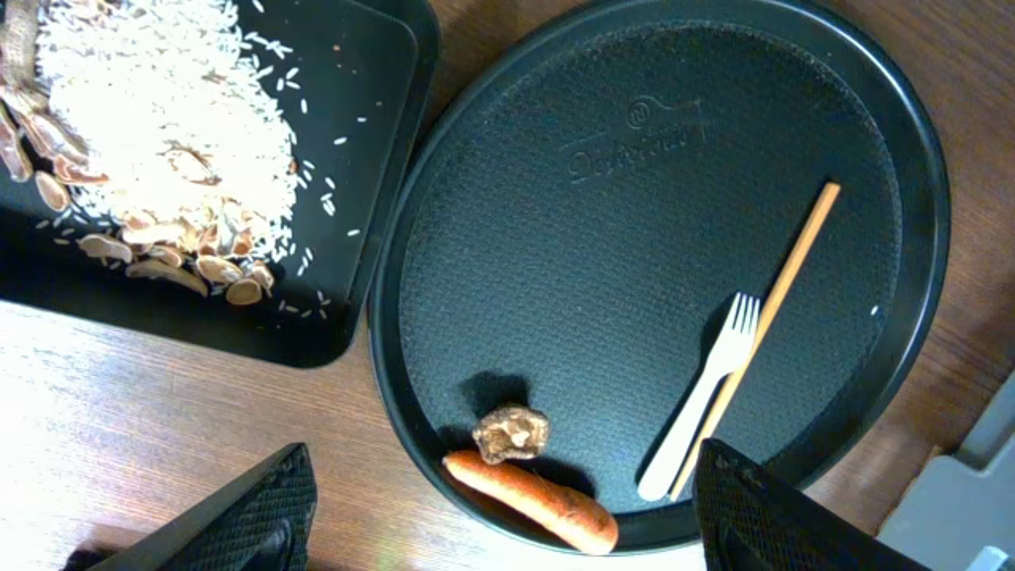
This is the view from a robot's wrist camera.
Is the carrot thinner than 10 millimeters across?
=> no
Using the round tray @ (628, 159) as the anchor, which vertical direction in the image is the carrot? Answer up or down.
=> down
